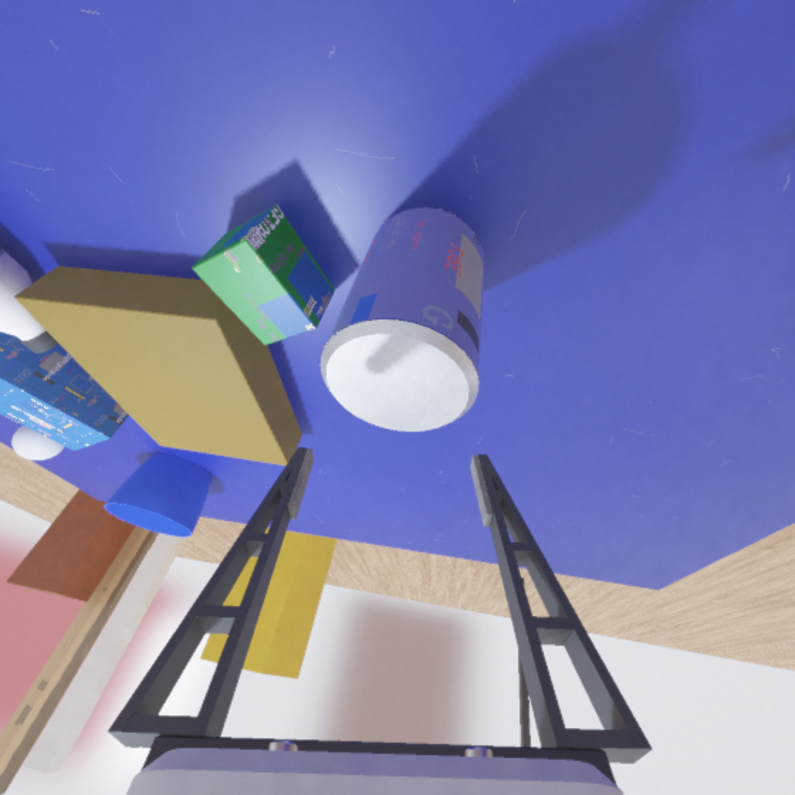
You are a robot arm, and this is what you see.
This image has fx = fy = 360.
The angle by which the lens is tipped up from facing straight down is 51°.
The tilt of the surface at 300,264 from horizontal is 90°.
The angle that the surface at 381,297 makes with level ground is 90°.
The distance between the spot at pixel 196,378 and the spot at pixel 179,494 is 31 centimeters.
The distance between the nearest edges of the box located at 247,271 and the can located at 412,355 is 3 centimeters.
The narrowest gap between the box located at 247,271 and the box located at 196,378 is 2 centimeters.
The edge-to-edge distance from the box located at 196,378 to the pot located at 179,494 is 13 centimeters.
